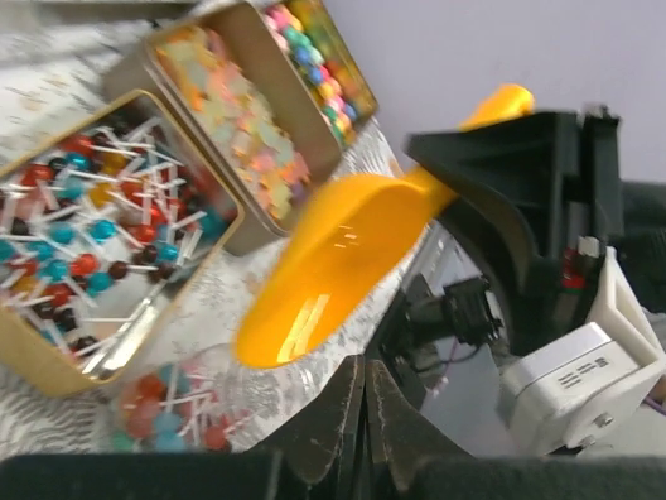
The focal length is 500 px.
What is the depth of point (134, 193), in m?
0.356
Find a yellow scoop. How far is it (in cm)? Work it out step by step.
Pixel: (362, 221)
Edge pixels: (239, 360), (401, 178)
Size in pixels = sqrt((401 - 239)^2 + (360 - 178)^2) = 244 px
Real size: about 11.3 cm
Depth = focal length * real size / size in pixels = 500 * 11.3 / 244 = 23.2 cm
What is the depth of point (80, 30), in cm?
37.3
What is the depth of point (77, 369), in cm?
25.7
